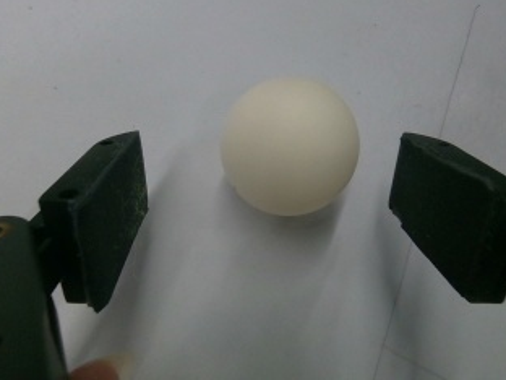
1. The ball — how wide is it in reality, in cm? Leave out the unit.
3.7
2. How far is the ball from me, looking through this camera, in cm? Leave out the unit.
8.5
